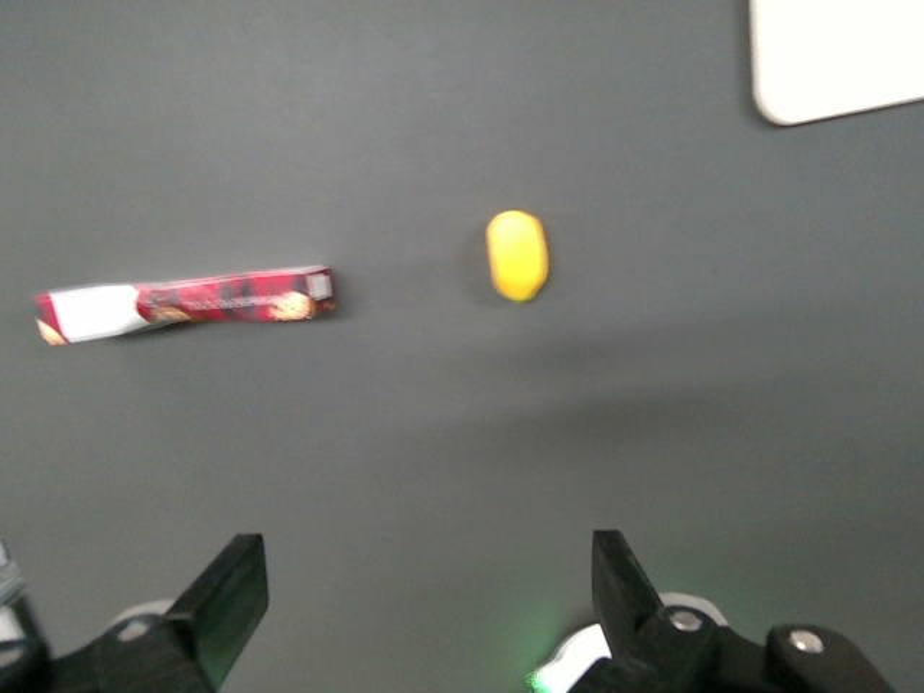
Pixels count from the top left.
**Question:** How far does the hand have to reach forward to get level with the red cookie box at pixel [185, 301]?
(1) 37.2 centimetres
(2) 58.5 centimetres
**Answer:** 1

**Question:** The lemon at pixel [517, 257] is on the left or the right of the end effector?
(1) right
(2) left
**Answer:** 1

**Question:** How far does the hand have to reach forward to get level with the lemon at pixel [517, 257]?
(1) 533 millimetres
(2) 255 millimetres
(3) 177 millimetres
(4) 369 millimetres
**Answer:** 4

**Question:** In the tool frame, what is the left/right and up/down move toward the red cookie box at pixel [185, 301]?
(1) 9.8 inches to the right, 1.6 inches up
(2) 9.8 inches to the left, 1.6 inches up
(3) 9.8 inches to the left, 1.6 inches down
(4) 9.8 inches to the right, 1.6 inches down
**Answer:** 2

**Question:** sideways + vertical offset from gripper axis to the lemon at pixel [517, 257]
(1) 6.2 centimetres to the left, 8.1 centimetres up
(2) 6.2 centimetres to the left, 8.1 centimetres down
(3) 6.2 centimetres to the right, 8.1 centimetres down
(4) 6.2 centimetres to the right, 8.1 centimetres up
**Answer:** 4

